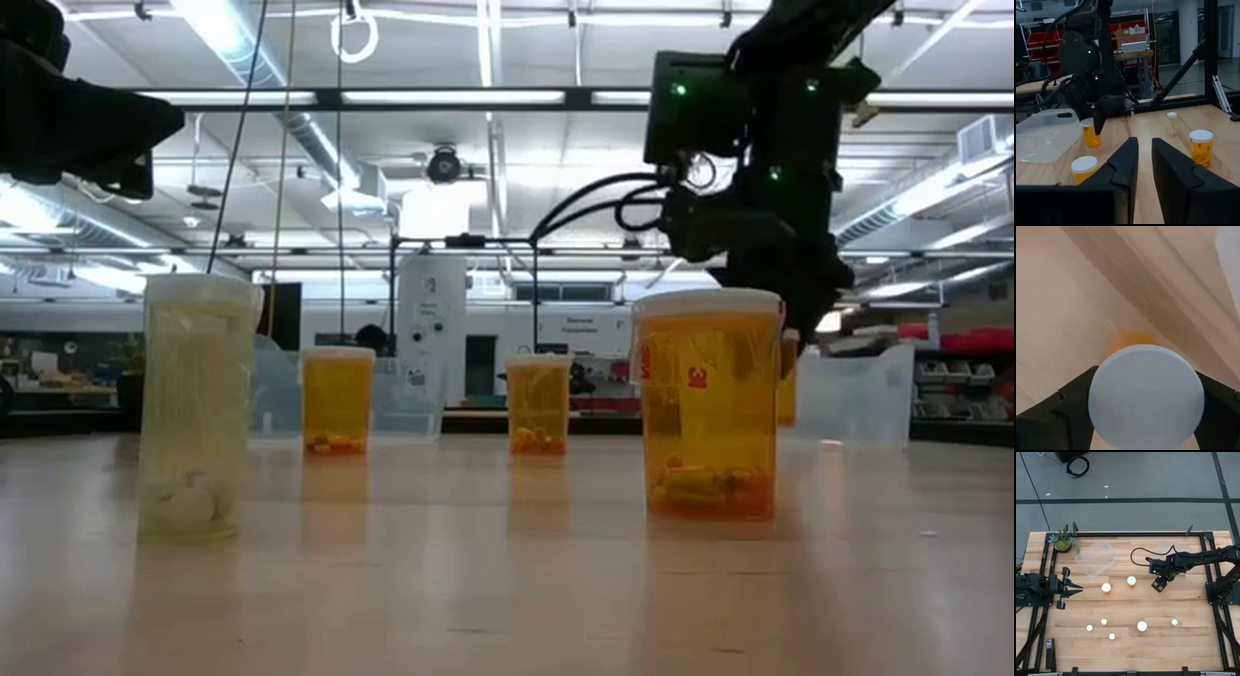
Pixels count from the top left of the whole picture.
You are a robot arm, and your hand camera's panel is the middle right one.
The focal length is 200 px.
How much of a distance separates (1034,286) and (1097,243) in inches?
2.23

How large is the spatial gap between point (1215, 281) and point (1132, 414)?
123 mm

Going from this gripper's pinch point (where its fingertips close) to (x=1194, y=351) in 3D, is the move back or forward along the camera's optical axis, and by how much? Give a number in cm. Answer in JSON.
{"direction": "forward", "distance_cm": 5.2}

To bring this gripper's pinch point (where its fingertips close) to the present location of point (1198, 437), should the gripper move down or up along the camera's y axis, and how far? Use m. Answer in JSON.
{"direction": "down", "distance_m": 0.023}

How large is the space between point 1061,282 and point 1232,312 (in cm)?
13.2

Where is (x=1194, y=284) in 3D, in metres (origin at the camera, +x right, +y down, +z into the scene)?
(0.050, -0.040, 0.153)

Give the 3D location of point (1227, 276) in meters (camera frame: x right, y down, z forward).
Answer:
(0.074, -0.046, 0.152)

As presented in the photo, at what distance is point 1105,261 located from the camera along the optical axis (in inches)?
5.82

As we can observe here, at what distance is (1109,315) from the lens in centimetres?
15.5

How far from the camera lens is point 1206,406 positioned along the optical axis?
0.257 feet

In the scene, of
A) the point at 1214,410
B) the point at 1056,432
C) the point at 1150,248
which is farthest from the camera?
the point at 1150,248

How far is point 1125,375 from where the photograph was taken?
0.240 feet

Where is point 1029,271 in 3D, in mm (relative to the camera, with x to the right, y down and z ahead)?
(-73, -50, 148)

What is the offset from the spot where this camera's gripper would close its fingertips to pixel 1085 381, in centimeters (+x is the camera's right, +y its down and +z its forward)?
(-2.6, -0.1, -2.6)

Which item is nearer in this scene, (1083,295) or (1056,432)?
(1056,432)

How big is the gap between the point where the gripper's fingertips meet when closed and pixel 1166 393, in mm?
35

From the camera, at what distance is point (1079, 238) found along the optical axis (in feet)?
0.475

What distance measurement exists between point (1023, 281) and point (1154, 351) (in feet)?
0.411

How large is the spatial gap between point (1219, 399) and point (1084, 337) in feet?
0.366

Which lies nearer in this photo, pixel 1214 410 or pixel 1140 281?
pixel 1214 410

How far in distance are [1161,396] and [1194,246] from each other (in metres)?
0.121

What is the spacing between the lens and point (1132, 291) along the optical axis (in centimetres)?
15.2

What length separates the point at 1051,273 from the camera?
14.8 centimetres

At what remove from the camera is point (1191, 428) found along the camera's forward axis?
7.8cm

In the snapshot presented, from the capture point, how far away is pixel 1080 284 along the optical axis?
0.150 m

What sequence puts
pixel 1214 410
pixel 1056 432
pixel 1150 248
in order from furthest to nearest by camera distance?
pixel 1150 248, pixel 1214 410, pixel 1056 432

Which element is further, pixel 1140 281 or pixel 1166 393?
pixel 1140 281
